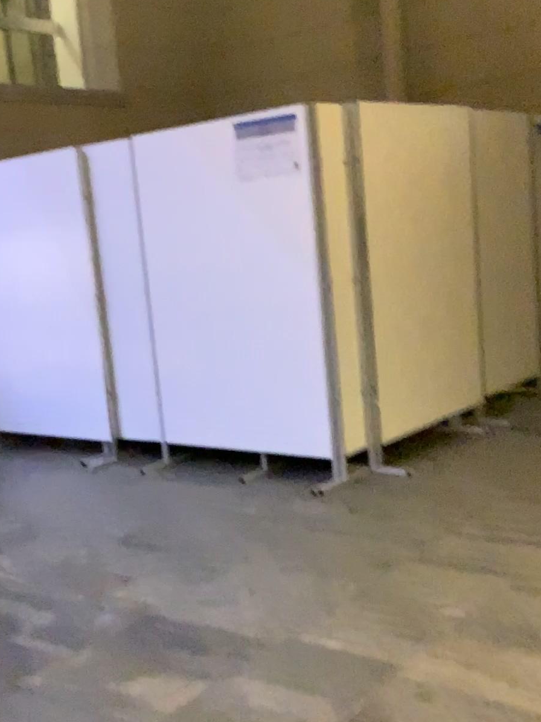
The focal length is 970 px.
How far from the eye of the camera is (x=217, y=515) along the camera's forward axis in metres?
4.79

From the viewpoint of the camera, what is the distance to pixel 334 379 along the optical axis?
494cm

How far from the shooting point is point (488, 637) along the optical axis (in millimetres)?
3171

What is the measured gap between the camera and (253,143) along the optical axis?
499 cm

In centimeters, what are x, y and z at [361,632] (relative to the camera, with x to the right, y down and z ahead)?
(31, 92, 328)

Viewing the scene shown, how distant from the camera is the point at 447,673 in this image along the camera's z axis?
2.93 metres

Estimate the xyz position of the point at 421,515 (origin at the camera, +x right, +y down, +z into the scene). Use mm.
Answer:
(702, 719, 4543)

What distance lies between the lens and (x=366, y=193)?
496cm

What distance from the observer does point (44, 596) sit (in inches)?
152

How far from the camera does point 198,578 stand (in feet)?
12.9

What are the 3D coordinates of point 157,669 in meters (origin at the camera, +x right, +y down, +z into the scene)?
(-0.37, 1.00, 3.13)

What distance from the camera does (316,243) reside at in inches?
191
